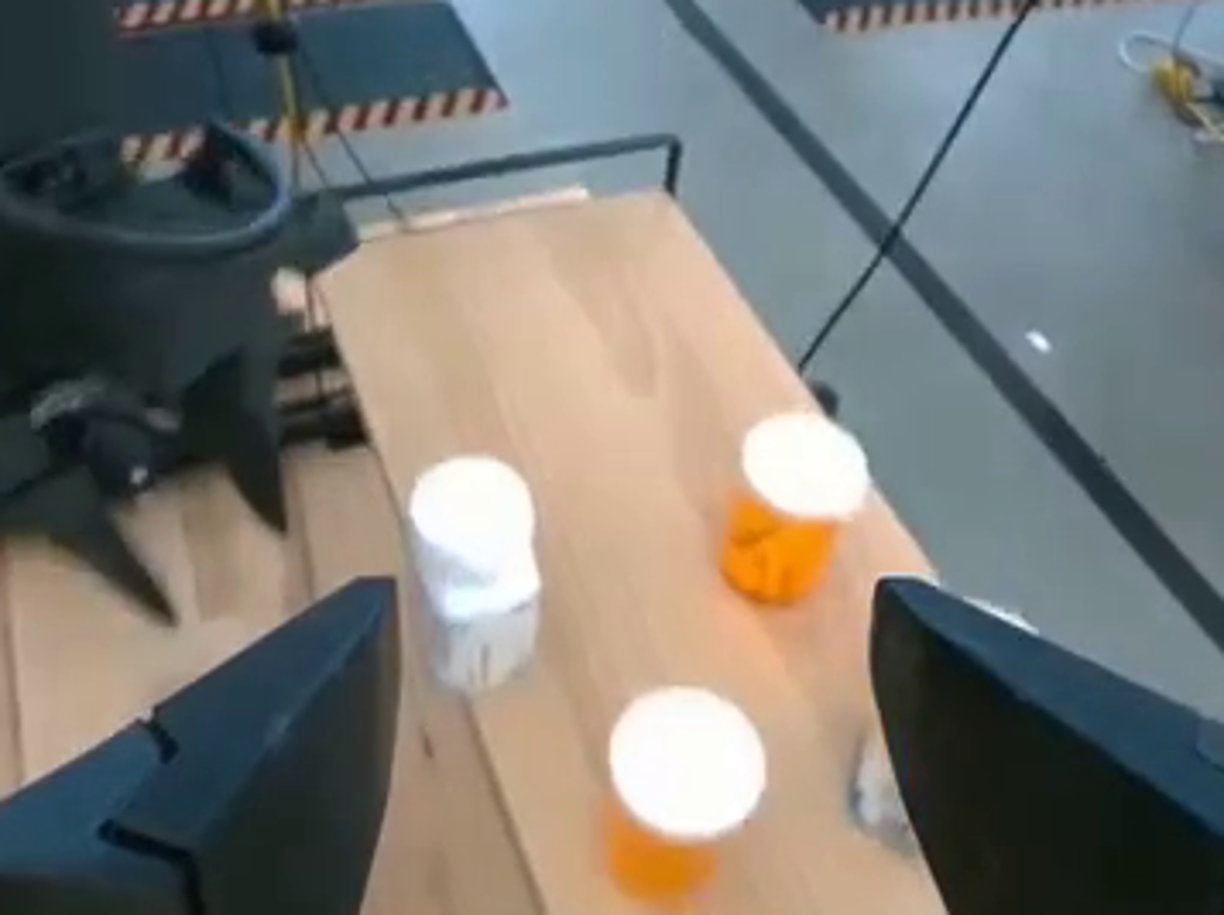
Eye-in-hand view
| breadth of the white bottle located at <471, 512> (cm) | 3.7 |
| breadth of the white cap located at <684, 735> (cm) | 4.4 |
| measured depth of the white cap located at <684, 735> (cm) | 32.5 |
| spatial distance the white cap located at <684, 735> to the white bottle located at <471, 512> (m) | 0.094 |
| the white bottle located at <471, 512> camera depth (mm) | 353 |
